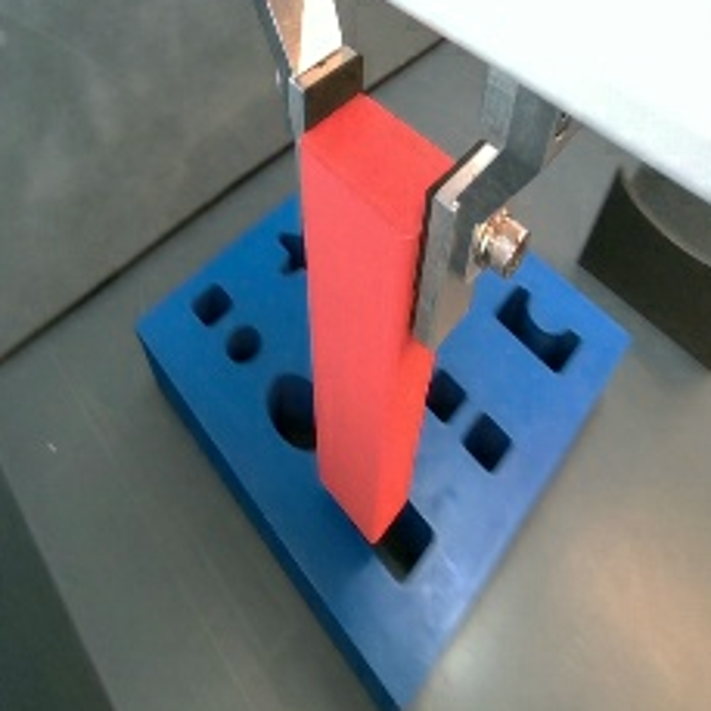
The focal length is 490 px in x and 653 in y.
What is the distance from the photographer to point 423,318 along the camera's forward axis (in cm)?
13.4

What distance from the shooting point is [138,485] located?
308mm

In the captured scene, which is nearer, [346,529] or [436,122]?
[346,529]

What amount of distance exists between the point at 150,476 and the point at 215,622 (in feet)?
0.280

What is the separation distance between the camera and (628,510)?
0.315 m

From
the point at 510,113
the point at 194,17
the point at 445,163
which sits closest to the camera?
the point at 510,113

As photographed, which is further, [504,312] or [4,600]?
[504,312]

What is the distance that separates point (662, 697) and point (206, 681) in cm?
25.0

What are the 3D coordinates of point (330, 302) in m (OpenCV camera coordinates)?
(-0.008, -0.013, 0.158)

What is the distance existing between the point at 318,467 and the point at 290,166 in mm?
263

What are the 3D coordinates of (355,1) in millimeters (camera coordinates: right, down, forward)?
(0, -259, 472)

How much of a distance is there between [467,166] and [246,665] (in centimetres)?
23.6

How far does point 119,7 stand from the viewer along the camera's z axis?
0.370 meters

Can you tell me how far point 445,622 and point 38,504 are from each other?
0.253 meters

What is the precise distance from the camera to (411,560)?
0.966 ft

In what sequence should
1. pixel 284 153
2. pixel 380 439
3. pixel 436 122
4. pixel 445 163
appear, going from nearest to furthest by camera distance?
pixel 445 163
pixel 380 439
pixel 284 153
pixel 436 122

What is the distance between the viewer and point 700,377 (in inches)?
14.37

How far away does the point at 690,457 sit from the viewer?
334mm

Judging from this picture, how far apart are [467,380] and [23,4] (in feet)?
1.188

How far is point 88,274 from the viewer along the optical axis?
37.0 cm

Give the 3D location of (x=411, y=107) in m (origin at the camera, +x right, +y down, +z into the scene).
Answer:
(0.058, -0.193, 0.504)

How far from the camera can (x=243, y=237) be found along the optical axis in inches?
13.47
